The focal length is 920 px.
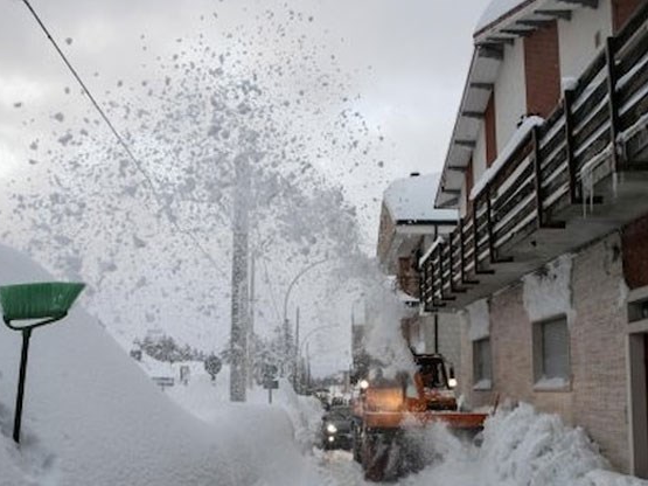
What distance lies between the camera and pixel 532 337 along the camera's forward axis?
18.0 meters

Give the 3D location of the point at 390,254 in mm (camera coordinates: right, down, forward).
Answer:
(3192, 533, 44562)

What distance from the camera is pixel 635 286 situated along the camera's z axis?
40.4 feet

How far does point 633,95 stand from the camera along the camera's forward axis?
9.62 m

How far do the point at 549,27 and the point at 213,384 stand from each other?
2248cm

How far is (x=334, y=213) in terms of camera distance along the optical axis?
71.2 feet

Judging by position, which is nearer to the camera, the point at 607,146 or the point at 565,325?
the point at 607,146

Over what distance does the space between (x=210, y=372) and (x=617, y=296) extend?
1765cm

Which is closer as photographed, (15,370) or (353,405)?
(15,370)

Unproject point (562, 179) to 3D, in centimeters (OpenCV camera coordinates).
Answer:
(313, -84, 1231)

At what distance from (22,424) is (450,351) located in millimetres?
29452

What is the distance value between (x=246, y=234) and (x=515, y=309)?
589cm

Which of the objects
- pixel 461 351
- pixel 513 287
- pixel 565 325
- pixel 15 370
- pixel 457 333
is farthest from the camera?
pixel 457 333

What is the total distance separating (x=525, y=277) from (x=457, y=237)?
2.81m

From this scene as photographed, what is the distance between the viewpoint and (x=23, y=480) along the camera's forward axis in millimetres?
5219

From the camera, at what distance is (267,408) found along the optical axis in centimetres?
1367

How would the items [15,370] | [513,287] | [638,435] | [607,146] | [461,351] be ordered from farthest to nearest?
[461,351] → [513,287] → [638,435] → [607,146] → [15,370]

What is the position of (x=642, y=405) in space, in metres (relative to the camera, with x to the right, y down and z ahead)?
(4.23, 2.16, 12.45)

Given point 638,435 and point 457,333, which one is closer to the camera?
point 638,435

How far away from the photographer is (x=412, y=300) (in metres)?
33.2

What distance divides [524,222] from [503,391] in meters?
7.65

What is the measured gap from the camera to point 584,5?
15933mm

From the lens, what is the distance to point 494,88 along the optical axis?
2271 cm
